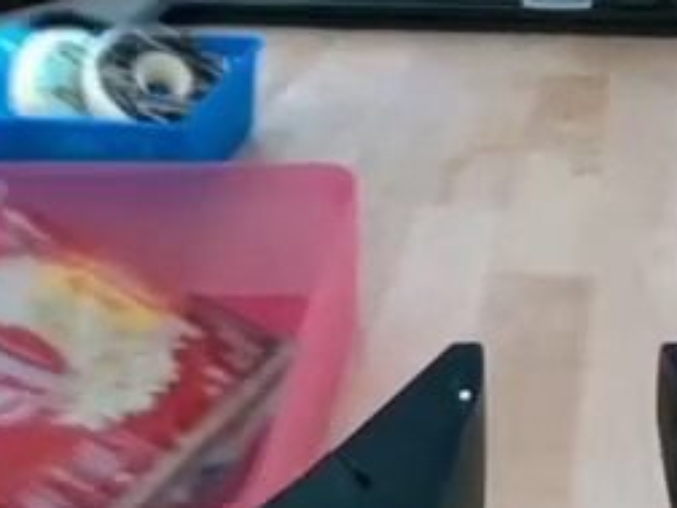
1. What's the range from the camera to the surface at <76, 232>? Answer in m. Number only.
0.411
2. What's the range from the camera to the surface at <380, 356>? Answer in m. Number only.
0.379
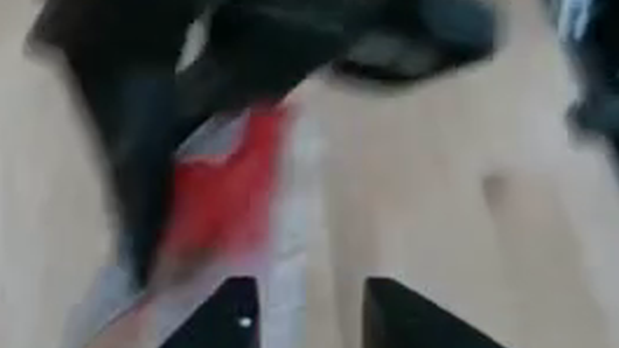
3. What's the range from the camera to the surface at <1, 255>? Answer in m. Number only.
0.340
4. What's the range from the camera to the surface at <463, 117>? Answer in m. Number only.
0.474
